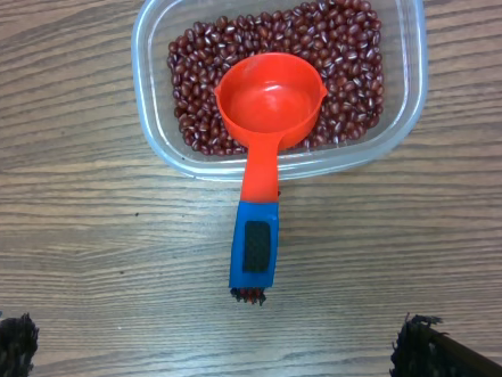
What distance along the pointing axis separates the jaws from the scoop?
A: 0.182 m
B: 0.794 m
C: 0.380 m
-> A
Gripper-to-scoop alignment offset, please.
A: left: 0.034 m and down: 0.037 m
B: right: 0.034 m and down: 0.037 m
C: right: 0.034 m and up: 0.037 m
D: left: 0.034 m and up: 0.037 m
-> C
